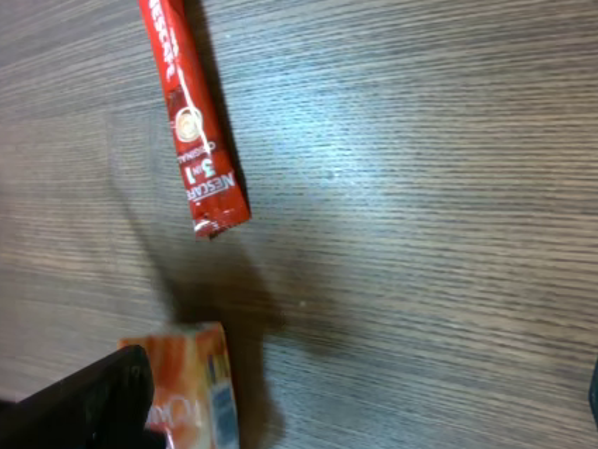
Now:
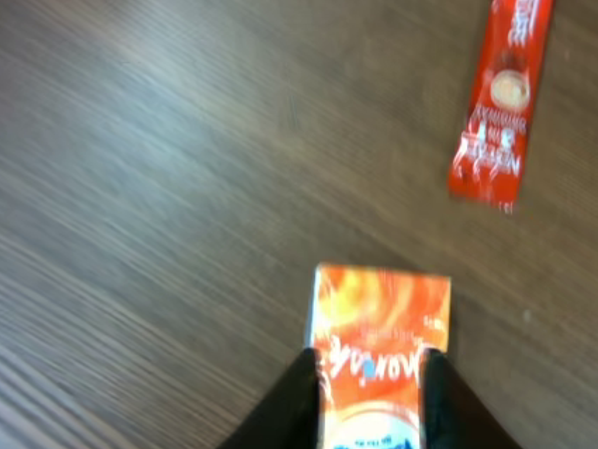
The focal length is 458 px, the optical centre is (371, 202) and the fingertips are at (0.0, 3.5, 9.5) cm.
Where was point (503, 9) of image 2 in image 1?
[156, 53]
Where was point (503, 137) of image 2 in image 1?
[204, 169]
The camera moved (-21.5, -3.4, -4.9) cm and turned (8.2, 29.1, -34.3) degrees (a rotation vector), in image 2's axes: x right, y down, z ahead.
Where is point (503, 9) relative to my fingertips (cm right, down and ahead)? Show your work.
Same point in image 1: (156, 53)
Lens distortion: small
With the camera's turn undone = (156, 53) rotated by (-8.2, -29.1, 34.3) degrees = (-29, -129)
Shift in x = -29 - 503 = -532 px
Pixels from centre = -29 - 371 = -400 px
Depth = (focal length · move right - pixels from centre · move ahead) / shift = (458 · (-21.5) - (-400) · (-4.9)) / (-532) = (-9847 - 1960) / (-532) = -11807 / (-532) = 22.2 cm
Right of the camera = (x - centre x) · depth / focal length = (503 - 371) · 22.2 / 458 = 6.4 cm
Down from the camera = (y - centre y) · depth / focal length = (9 - 202) · 22.2 / 458 = -9.4 cm
Offset = (right, down, depth) - fingertips = (6.4, -9.4, 22.2) - (0.0, 3.5, 9.5) = (6.4, -12.9, 12.7) cm
Is that point where the fingertips would close? no
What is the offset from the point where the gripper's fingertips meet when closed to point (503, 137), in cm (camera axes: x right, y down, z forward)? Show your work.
Same point in image 1: (204, 169)
Lens distortion: small
With the camera's turn undone = (204, 169) rotated by (-8.2, -29.1, 34.3) degrees = (-76, 26)
Shift in x = -76 - 503 = -579 px
Pixels from centre = -76 - 371 = -447 px
Depth = (focal length · move right - pixels from centre · move ahead) / shift = (458 · (-21.5) - (-447) · (-4.9)) / (-579) = (-9847 - 2190.3) / (-579) = -12037.3 / (-579) = 20.8 cm
Right of the camera = (x - centre x) · depth / focal length = (503 - 371) · 20.8 / 458 = 6.0 cm
Down from the camera = (y - centre y) · depth / focal length = (137 - 202) · 20.8 / 458 = -3.0 cm
Offset = (right, down, depth) - fingertips = (6.0, -3.0, 20.8) - (0.0, 3.5, 9.5) = (6.0, -6.5, 11.3) cm
Is that point where the fingertips would close? no
